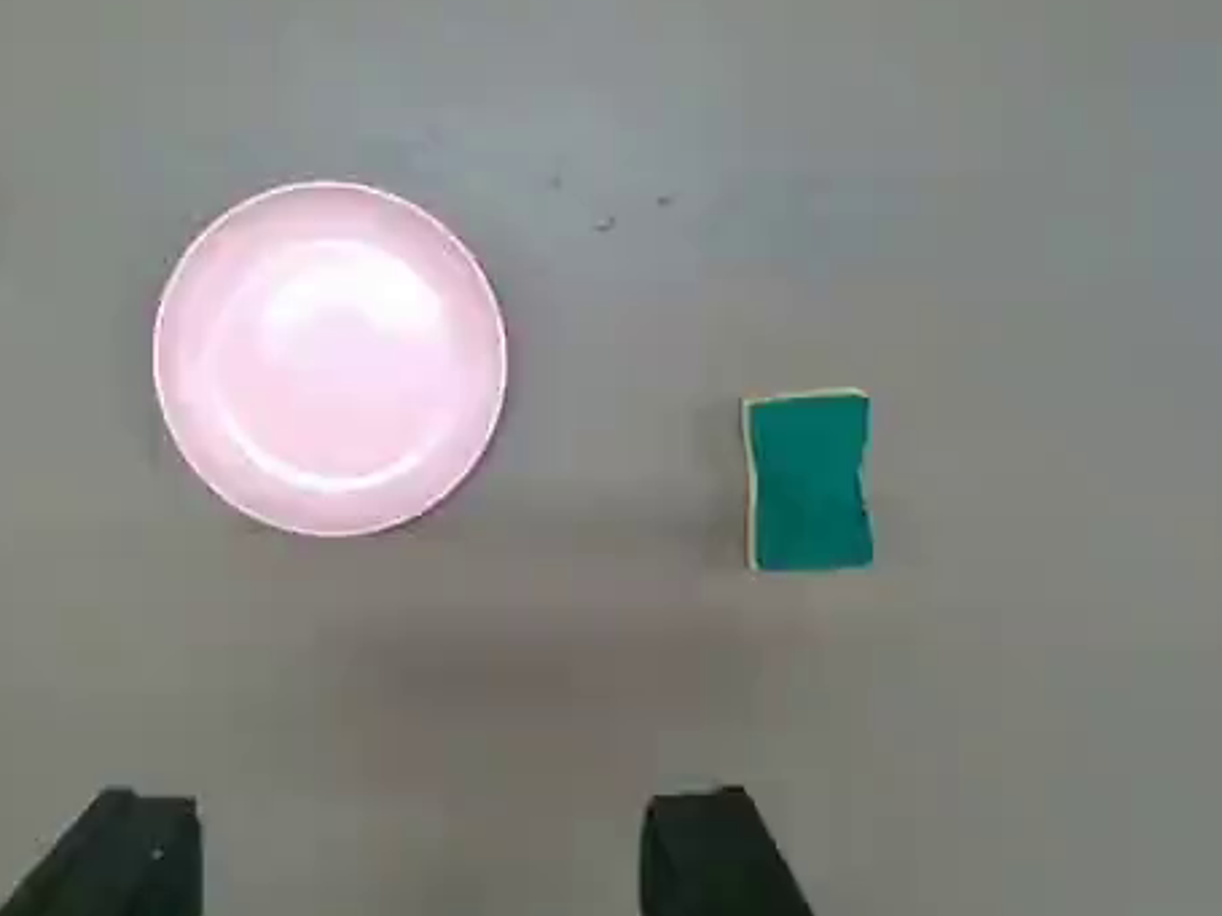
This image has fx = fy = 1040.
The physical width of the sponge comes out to 6.3 cm.
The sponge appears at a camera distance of 59.4 cm.
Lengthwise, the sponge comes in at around 10.3 cm.
